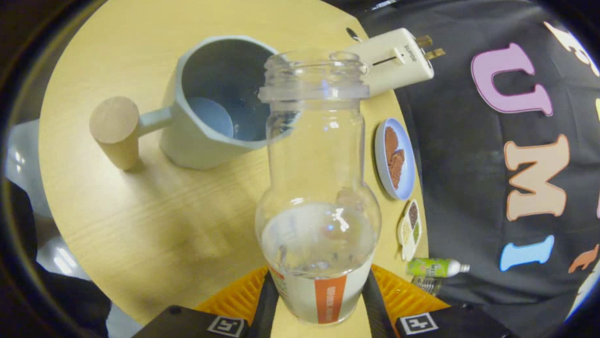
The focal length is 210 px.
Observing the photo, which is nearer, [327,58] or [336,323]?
[327,58]

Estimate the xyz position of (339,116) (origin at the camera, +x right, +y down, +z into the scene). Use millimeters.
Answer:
(14, -23, 75)

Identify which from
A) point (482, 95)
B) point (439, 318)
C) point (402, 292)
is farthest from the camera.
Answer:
point (482, 95)

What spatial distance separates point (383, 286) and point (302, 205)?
79mm

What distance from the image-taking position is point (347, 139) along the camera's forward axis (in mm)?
79

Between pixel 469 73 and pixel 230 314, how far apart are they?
2.971 ft

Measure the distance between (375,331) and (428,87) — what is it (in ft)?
2.835

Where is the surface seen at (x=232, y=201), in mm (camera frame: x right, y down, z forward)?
(-71, 38, 214)

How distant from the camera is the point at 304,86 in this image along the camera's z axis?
7.1 cm

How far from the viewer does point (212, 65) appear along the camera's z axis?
14.3cm

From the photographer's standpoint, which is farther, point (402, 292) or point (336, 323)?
point (336, 323)

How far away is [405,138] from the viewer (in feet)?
1.665

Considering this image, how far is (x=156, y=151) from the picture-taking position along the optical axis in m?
0.170

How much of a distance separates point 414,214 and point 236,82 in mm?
538

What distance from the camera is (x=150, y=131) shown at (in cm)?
10.9

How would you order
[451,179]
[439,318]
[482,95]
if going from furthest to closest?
[451,179] → [482,95] → [439,318]

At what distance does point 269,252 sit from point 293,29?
42.5 cm

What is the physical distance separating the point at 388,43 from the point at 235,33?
260mm

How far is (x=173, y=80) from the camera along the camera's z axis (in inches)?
3.80

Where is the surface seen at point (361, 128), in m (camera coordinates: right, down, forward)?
(0.024, -0.019, 0.082)

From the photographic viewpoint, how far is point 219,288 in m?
0.178

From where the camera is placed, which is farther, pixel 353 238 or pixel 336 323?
pixel 336 323

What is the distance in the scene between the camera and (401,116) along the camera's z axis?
0.579 m
